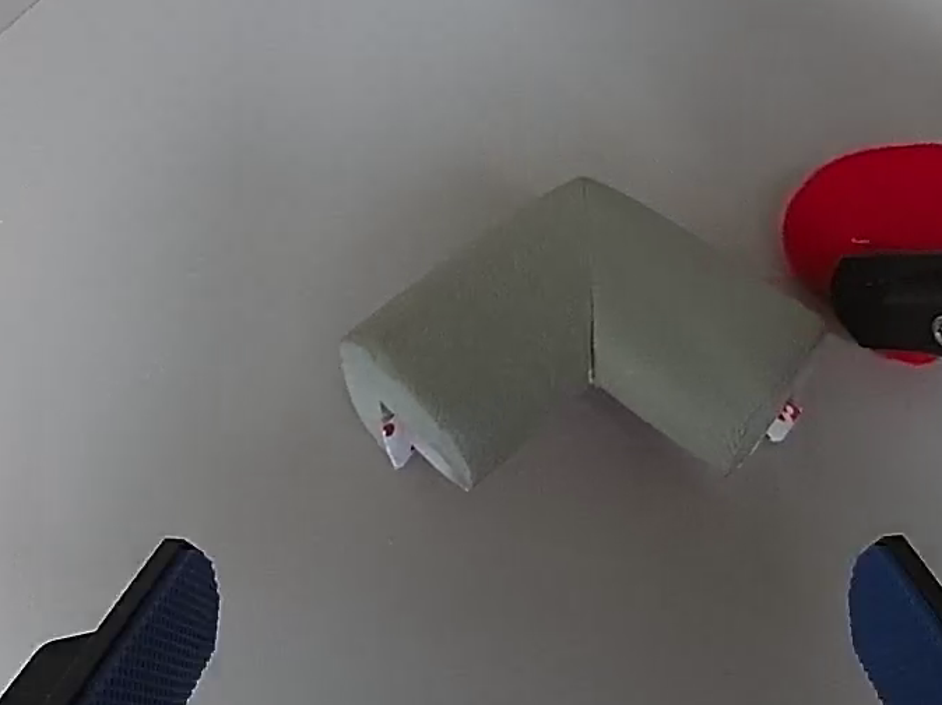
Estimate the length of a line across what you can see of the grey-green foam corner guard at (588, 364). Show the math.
Actual size: about 6.2 cm
Opposite edges: (438, 471), (736, 259)
Apparent size = sqrt((736 - 438)^2 + (471 - 259)^2) = 366 px
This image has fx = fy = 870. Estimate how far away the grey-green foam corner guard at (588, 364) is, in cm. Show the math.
Distance from the camera = focal length * actual size / apparent size = 870 * 6.2 / 366 = 14.7 cm
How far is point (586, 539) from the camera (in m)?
0.149
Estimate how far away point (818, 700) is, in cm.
13.1
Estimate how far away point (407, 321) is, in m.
0.137
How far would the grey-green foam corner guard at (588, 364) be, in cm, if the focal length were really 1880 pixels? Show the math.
Distance from the camera = focal length * actual size / apparent size = 1880 * 6.2 / 366 = 31.8 cm
